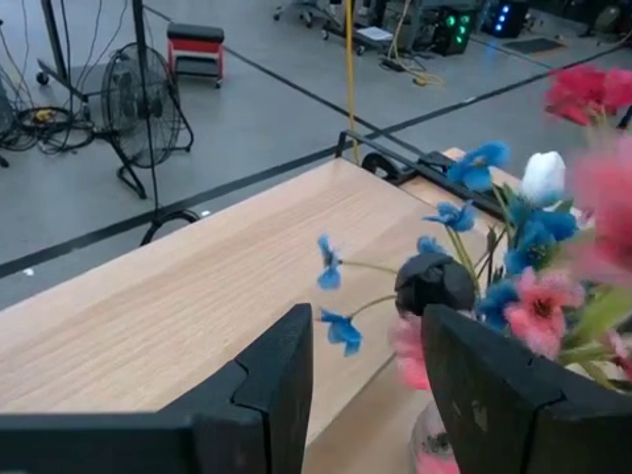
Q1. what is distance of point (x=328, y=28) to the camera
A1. 433.0 centimetres.

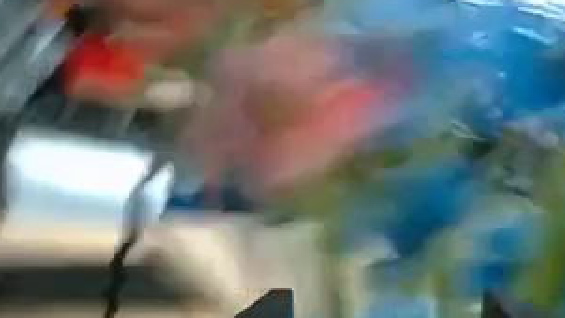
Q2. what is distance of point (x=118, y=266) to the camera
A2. 57.8 centimetres.

